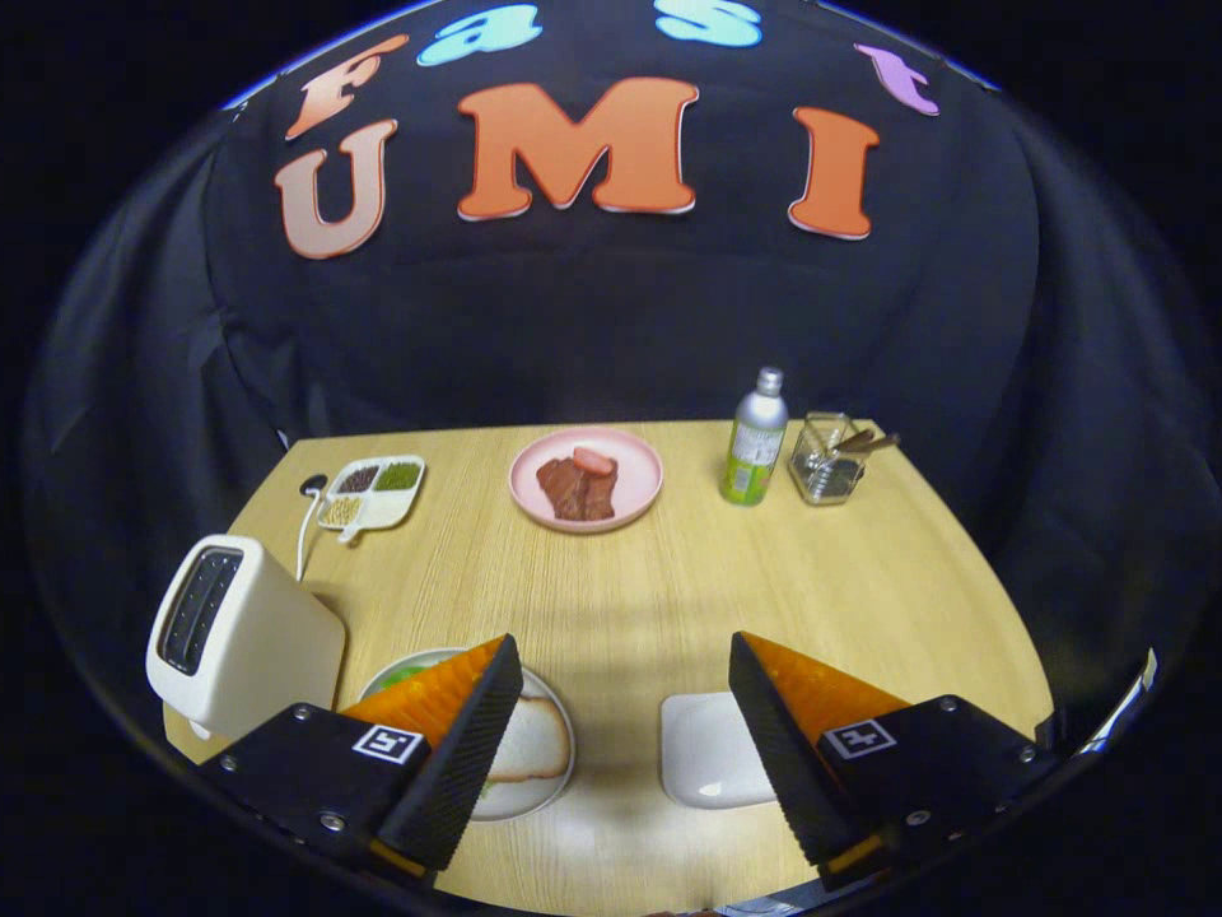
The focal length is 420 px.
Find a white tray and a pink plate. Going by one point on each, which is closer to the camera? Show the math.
White tray: at (710, 750), depth ≈ 26.6 cm
Pink plate: at (634, 489), depth ≈ 54.1 cm
Comparison: 26.6 < 54.1
Closer: white tray
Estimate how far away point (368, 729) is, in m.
0.06
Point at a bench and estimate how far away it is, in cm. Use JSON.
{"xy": [615, 597], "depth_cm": 40.9}
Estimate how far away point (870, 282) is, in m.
0.56
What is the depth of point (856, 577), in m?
0.42
